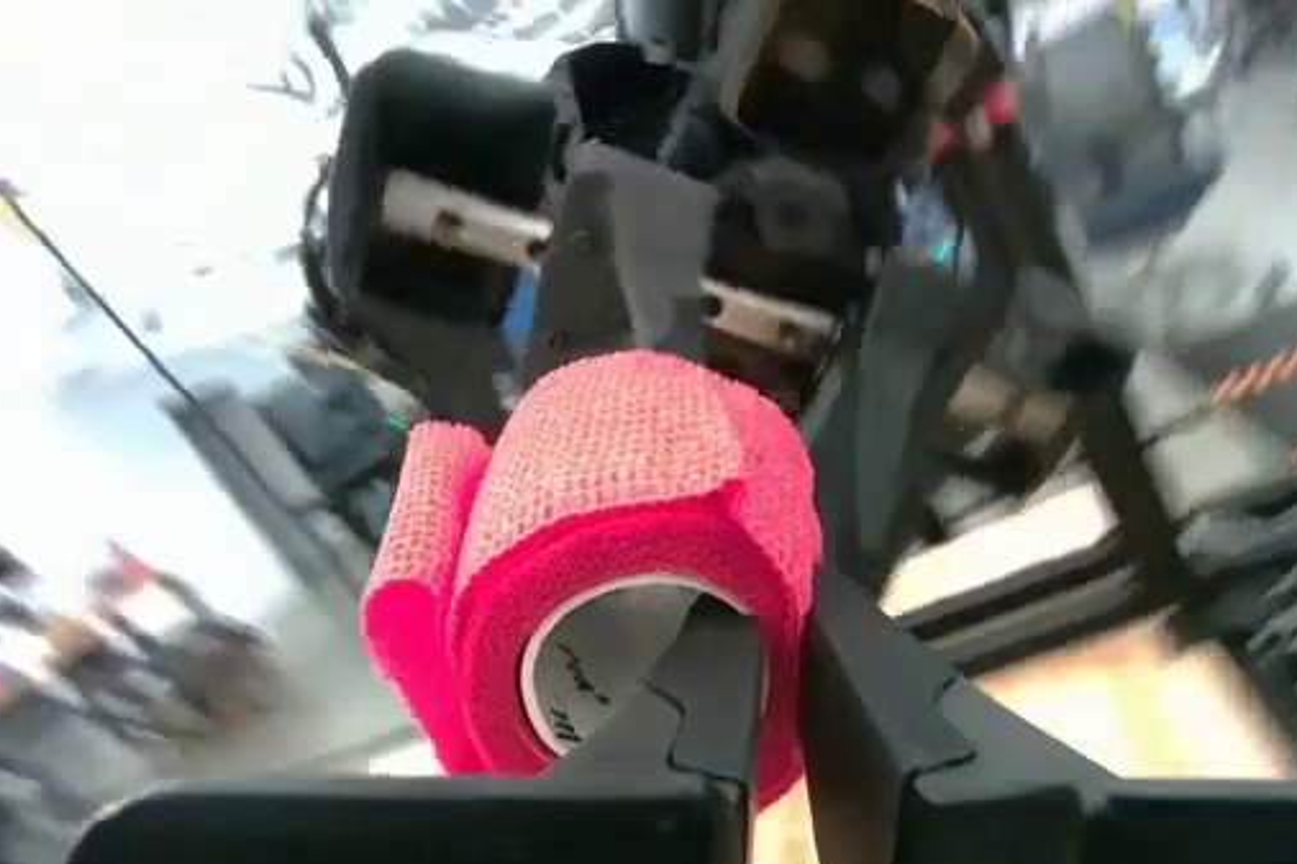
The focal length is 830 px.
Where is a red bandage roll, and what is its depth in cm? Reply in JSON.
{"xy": [631, 508], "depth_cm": 9.0}
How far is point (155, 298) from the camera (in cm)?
392.8
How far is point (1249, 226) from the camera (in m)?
3.262
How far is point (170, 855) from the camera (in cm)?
3.5
